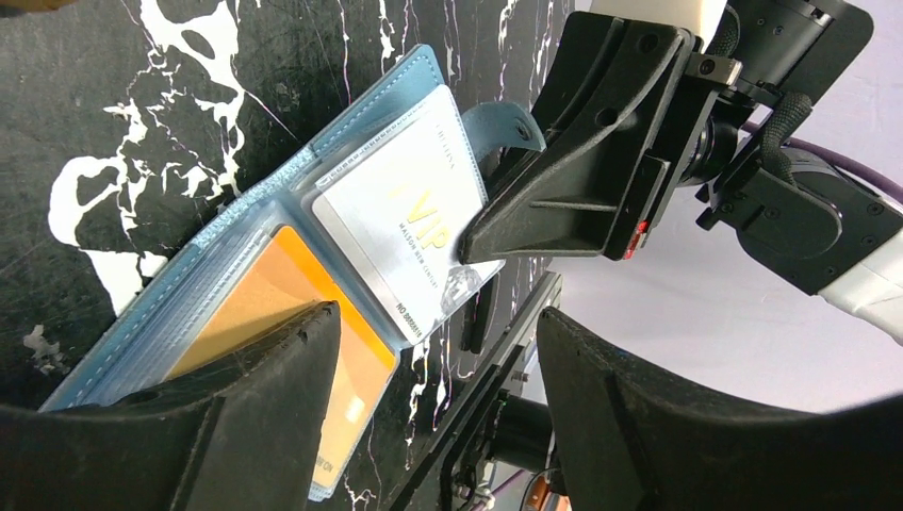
Horizontal direction for moving the orange-gold credit card near (286,282) to the light blue card holder near (127,364)? (left/right)
Answer: left
In the image, is the light blue card holder near (127,364) down or up with respect to the orange-gold credit card near (286,282)?
Answer: down
